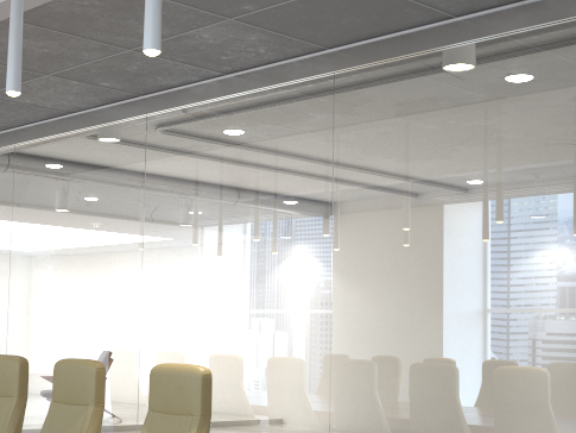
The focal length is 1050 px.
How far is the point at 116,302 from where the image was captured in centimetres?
859

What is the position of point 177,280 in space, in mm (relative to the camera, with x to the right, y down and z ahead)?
(-854, 491, 8096)

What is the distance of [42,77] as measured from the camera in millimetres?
7969

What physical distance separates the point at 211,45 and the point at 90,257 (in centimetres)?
262

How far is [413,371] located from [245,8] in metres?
2.42

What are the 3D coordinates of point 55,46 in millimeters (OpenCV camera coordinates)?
(-1593, -1161, 7123)

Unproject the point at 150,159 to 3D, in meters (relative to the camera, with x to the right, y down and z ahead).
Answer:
(-1.11, -0.46, 8.47)

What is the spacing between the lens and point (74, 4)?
622 cm

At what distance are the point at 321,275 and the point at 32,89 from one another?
2.96 m

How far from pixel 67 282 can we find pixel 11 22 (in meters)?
4.64

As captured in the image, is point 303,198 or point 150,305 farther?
point 150,305

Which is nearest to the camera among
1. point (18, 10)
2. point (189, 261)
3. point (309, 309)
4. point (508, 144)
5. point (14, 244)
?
point (18, 10)

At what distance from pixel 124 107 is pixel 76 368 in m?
3.33

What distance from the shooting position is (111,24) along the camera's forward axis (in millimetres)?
6617

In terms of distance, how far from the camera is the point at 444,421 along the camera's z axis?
6.33 meters

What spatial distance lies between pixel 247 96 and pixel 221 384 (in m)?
2.11

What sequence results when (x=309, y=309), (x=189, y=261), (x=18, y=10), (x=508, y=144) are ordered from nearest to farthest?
1. (x=18, y=10)
2. (x=508, y=144)
3. (x=309, y=309)
4. (x=189, y=261)

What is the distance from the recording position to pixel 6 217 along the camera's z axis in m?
9.90

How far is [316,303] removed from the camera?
710 centimetres

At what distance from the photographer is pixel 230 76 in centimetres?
786

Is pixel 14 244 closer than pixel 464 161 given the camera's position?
No

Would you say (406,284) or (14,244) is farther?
(14,244)

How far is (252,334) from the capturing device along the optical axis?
7484 millimetres
